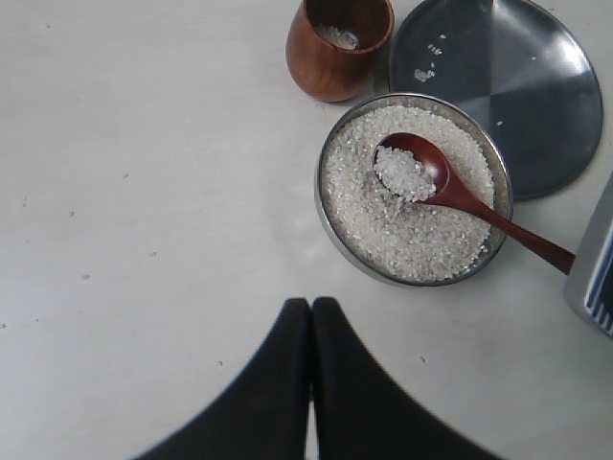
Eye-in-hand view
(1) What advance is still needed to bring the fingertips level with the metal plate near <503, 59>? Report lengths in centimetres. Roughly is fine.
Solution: ~36 cm
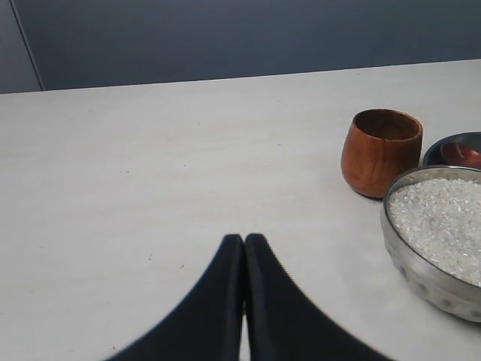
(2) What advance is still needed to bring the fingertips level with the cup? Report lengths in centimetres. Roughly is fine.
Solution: ~23 cm
